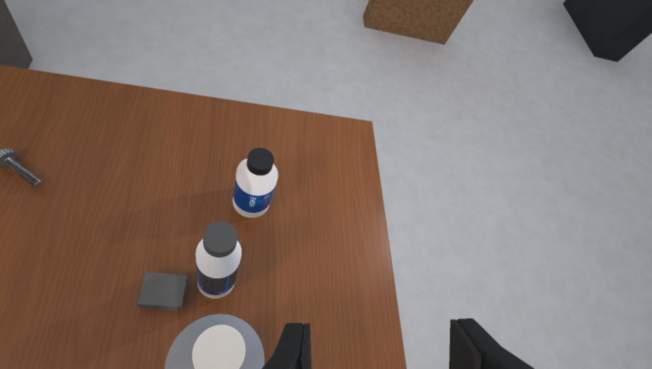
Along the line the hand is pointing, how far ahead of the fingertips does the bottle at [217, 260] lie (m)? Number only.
0.208
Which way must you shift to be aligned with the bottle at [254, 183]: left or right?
left
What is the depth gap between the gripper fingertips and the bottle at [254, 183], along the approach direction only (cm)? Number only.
30.5
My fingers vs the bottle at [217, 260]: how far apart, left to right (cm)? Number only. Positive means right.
-11.8
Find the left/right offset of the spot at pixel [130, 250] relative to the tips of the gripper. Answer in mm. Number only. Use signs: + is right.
-246
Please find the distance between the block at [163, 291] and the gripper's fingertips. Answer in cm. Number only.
33.9
